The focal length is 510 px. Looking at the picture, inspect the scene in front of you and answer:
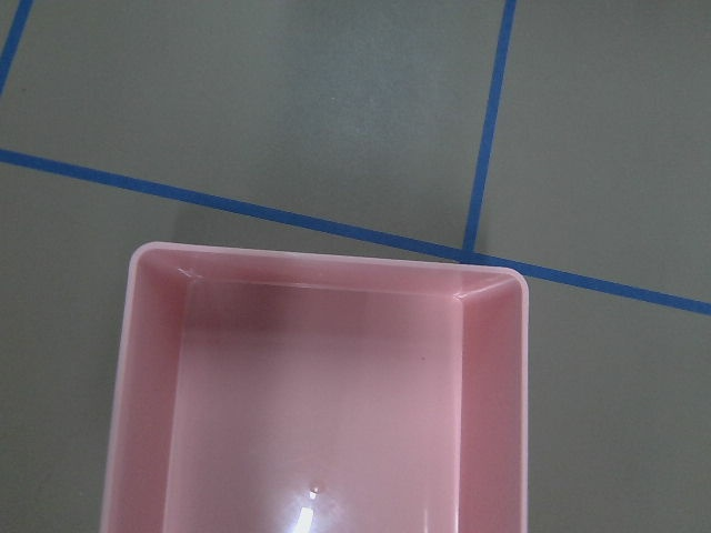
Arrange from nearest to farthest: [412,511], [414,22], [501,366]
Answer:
[501,366]
[412,511]
[414,22]

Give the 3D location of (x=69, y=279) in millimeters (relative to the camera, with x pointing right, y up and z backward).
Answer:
(-224, -11, -399)

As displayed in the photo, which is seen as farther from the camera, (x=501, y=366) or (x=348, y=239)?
(x=348, y=239)

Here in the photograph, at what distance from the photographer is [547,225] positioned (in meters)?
0.44

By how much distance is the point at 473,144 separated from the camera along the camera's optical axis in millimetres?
445

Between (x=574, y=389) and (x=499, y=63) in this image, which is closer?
(x=574, y=389)

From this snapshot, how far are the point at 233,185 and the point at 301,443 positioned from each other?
212 millimetres

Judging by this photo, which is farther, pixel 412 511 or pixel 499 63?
pixel 499 63

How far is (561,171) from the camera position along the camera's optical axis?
44.9 centimetres

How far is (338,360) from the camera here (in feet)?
1.33

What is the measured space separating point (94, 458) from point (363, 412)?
0.20 metres

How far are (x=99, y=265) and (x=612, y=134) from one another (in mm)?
449

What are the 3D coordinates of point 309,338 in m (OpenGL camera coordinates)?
(-0.038, -0.058, -0.407)

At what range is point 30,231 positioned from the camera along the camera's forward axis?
0.40 m

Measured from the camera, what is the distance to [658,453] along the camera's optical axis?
0.42 metres

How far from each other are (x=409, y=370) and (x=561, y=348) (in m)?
0.13

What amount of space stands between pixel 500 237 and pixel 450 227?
4.4cm

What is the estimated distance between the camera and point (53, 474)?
0.38 meters

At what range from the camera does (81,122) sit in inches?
16.39

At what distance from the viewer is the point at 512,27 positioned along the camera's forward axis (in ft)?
1.52

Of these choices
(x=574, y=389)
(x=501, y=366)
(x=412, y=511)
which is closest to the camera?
(x=501, y=366)

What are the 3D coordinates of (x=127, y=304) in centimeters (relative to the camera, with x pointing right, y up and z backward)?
(-13.5, -2.4, -30.3)

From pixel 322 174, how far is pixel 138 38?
0.632ft
